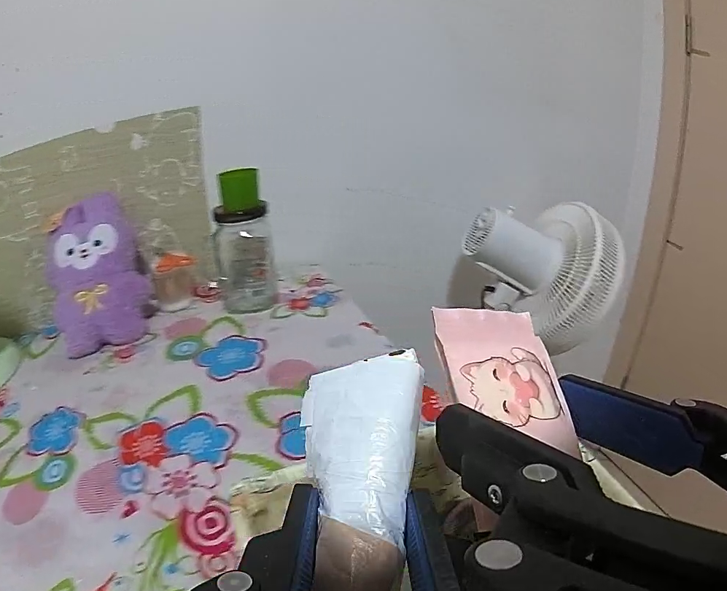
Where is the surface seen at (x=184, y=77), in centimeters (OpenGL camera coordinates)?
(-24.8, 32.3, -55.3)

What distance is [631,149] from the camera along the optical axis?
93.7 cm

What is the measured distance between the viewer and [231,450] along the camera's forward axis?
0.353 meters

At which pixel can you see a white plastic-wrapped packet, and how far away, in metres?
(364, 435), 0.114 metres

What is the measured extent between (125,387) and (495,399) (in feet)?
1.442

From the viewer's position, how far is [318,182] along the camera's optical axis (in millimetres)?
701

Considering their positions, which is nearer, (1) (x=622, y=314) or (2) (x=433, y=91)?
(2) (x=433, y=91)

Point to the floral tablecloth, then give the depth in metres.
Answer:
[61,457], 0.336 metres

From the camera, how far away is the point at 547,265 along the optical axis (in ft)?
2.303

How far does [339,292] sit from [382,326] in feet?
0.795

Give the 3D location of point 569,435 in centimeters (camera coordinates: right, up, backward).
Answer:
(6.4, -4.1, -12.3)

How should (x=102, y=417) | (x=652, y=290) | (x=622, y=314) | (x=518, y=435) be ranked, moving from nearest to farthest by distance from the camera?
1. (x=518, y=435)
2. (x=102, y=417)
3. (x=652, y=290)
4. (x=622, y=314)

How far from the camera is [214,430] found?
0.376m

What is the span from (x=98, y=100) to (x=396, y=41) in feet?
1.494

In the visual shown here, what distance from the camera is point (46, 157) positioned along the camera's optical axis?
0.505m

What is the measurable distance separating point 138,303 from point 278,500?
42.0cm

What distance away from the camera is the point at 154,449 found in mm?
352

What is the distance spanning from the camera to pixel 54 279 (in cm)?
49.2

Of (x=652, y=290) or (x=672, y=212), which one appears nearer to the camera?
(x=672, y=212)
